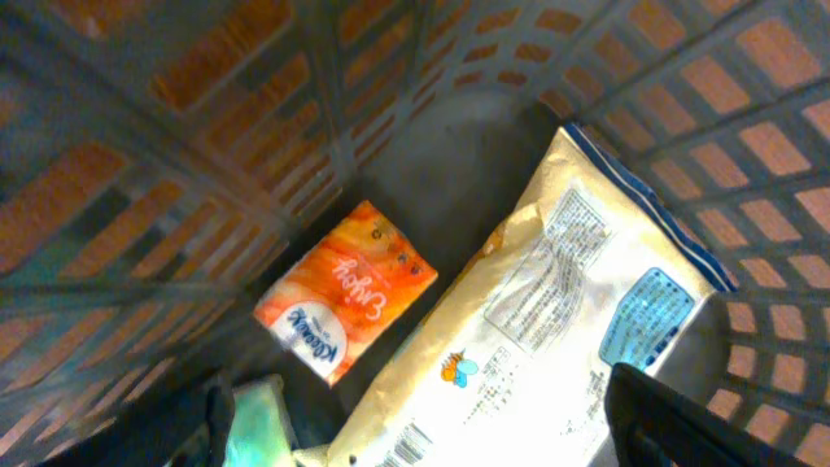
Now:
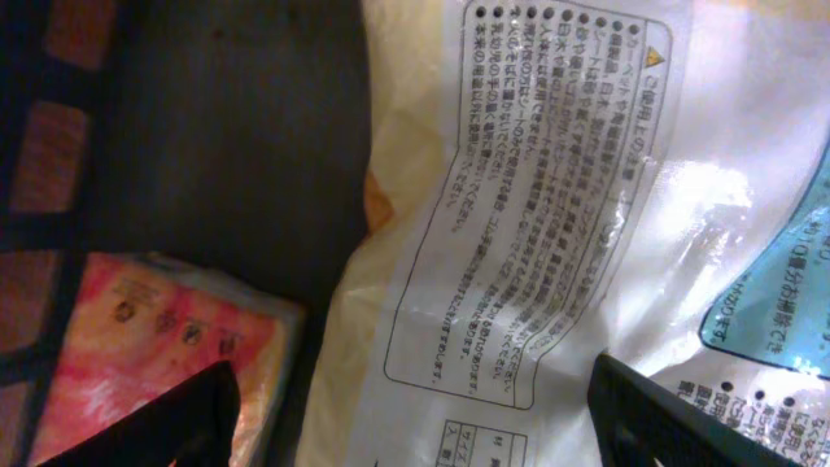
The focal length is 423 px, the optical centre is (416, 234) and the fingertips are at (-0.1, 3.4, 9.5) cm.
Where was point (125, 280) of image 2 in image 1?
[379, 220]
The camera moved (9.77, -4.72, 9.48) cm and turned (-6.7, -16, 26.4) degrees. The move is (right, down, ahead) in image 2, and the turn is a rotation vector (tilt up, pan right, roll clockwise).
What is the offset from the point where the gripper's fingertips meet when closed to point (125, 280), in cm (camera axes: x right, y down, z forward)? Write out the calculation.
Match in image 1: (379, 220)
Lens distortion: small
With the camera's turn undone = (379, 220) rotated by (6.7, 16, -26.4) degrees = (480, 162)
Parallax in x = 480 - 125 = 355 px
Pixels from centre = 480 - 416 = 64 px
Depth = (focal length · move right - pixels from centre · move ahead) / parallax = (423 · 9.77 - 64 · 9.48) / 355 = (4132.71 - 606.72) / 355 = 3525.99 / 355 = 9.9 cm
Right of the camera = (x - centre x) · depth / focal length = (125 - 416) · 9.9 / 423 = -6.8 cm
Down from the camera = (y - centre y) · depth / focal length = (280 - 234) · 9.9 / 423 = 1.1 cm
Offset = (right, down, depth) - fingertips = (-6.8, 1.1, 9.9) - (-0.1, 3.4, 9.5) = (-6.7, -2.3, 0.4) cm
If I closed now, would that point be between the fingertips? no
